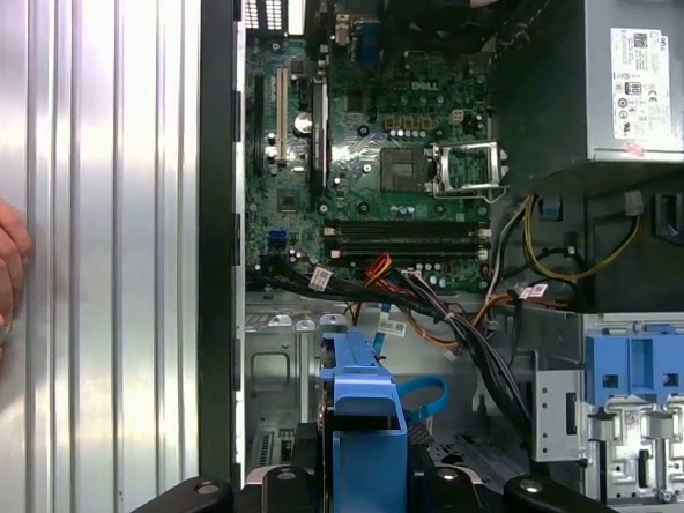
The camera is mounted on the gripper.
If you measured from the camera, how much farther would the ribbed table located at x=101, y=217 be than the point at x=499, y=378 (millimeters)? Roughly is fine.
83
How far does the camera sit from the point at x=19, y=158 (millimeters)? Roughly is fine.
425
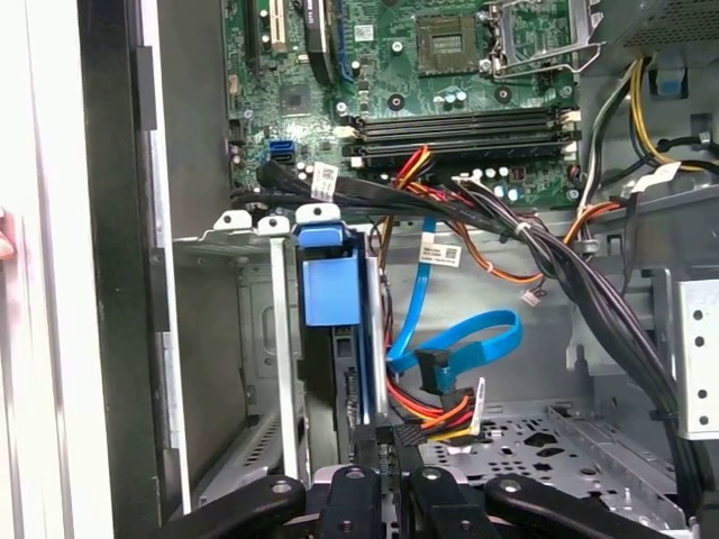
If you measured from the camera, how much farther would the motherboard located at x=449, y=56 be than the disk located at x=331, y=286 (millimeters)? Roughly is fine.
134
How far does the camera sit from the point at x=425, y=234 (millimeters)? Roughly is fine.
271
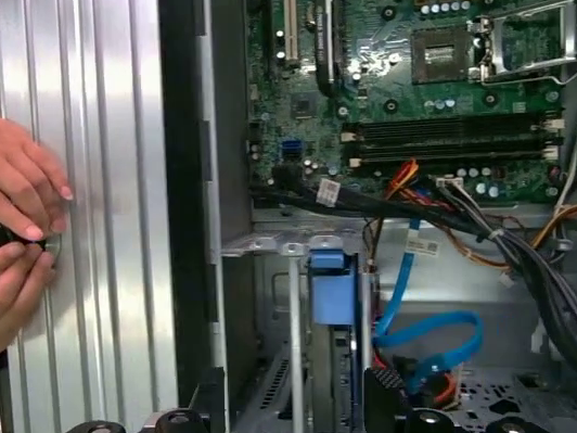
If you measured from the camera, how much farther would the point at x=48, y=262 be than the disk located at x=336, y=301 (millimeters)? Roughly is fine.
183
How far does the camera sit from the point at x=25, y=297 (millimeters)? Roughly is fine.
391
